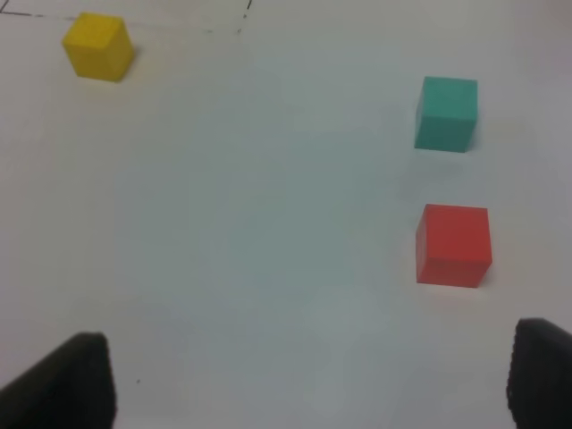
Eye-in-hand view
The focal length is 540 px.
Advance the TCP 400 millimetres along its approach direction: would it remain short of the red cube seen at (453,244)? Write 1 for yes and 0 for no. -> 0
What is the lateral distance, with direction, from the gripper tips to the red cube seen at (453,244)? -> My estimate is 101 millimetres right.
